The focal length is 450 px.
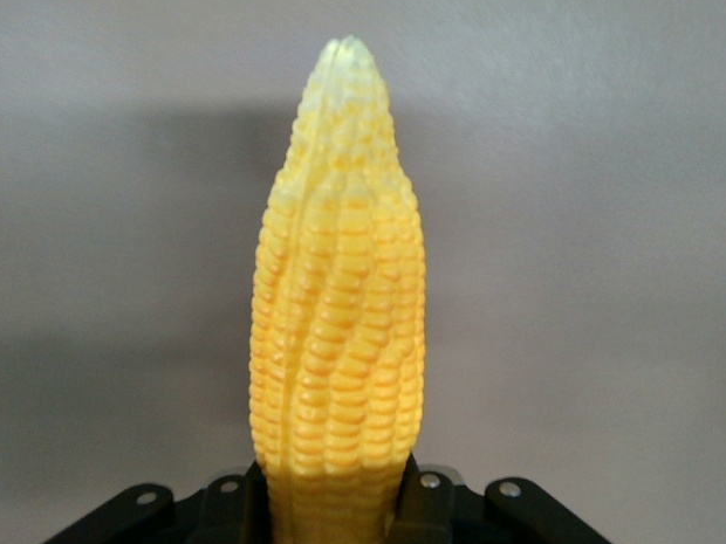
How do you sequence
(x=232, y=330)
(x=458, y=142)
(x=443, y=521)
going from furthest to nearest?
(x=232, y=330) > (x=458, y=142) > (x=443, y=521)

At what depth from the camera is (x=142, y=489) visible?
0.112m

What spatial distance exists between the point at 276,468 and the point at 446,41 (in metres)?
0.187

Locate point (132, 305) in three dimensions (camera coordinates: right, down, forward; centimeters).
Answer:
(-13.1, 1.9, 25.8)

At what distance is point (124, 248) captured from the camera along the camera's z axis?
24.7cm

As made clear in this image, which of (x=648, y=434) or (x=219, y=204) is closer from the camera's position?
(x=219, y=204)

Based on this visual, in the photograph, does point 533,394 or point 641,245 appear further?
point 533,394

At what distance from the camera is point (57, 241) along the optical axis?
0.812ft

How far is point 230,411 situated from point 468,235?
0.583 ft

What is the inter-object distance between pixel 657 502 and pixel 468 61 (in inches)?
11.46

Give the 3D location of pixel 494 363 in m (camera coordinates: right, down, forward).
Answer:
(0.075, 0.052, 0.256)

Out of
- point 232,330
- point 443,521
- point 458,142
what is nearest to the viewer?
point 443,521

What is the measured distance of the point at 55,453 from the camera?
11.73 inches

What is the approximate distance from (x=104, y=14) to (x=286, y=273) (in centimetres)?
18.5

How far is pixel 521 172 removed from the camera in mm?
220

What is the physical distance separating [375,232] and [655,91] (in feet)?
0.596

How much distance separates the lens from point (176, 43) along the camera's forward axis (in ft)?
0.690

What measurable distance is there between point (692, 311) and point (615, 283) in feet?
0.153

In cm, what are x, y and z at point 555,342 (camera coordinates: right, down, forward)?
(10.7, 3.9, 24.9)

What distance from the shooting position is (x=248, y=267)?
24.6 centimetres

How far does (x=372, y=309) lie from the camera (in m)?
0.105

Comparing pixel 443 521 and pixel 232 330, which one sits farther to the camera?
pixel 232 330

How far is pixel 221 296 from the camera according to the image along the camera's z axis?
0.253 meters
